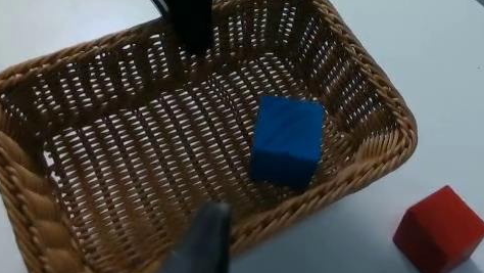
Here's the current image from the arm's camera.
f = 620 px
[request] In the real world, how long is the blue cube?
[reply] About 7.1 centimeters.
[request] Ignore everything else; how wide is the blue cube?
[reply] About 4.9 centimeters.
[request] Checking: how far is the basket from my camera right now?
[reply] About 54.7 centimeters.
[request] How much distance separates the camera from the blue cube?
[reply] About 45.0 centimeters.
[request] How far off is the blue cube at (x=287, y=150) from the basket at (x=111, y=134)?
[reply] About 17.8 centimeters.
